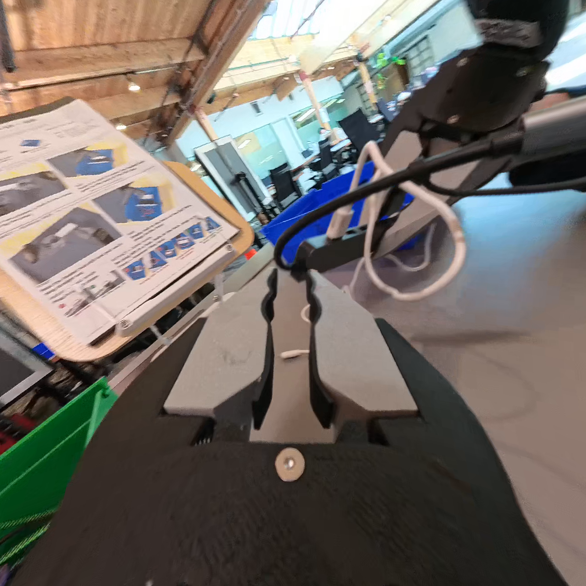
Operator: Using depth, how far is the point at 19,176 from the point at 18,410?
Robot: Approx. 4683mm.
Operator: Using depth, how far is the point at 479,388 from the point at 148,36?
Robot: Approx. 5787mm.
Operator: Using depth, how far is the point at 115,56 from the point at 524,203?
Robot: Approx. 5356mm.
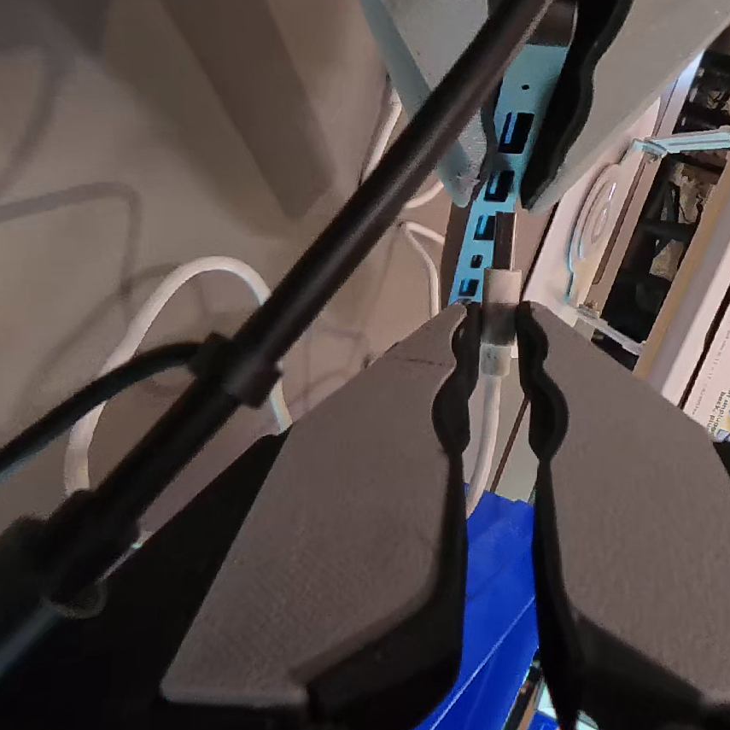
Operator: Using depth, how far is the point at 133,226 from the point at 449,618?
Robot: Approx. 145mm.
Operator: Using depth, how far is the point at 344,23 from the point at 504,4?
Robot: Approx. 162mm.
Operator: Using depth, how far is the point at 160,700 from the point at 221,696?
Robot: Approx. 5mm.
